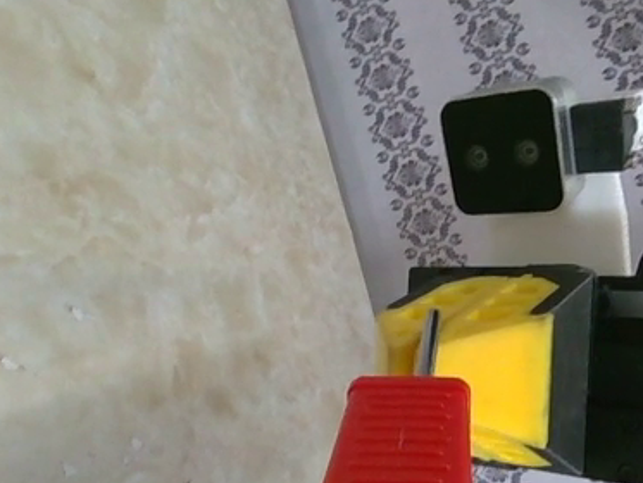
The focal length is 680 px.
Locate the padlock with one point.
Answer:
[392,470]

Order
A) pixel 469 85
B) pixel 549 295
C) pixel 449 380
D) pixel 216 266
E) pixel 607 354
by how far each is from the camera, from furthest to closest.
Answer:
pixel 469 85
pixel 216 266
pixel 607 354
pixel 549 295
pixel 449 380

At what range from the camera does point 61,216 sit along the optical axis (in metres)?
0.361

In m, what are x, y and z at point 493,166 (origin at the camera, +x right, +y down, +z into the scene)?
(0.059, -0.025, 0.231)

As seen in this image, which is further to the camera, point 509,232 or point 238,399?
point 238,399

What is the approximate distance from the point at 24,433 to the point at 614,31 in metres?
0.683

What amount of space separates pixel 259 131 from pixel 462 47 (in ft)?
0.972

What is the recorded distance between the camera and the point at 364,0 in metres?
0.835

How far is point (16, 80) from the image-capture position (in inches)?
14.42

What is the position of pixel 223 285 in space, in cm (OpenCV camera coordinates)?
(-6.8, 3.2, 48.1)

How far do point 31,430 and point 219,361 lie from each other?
0.522 ft

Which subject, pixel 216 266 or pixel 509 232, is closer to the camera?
pixel 509 232

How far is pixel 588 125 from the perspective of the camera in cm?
21.8

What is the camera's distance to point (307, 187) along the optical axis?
682mm

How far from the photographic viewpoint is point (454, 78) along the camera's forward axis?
788mm

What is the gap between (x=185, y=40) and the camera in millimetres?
551

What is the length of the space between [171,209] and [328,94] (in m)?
0.435

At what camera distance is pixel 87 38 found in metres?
0.435
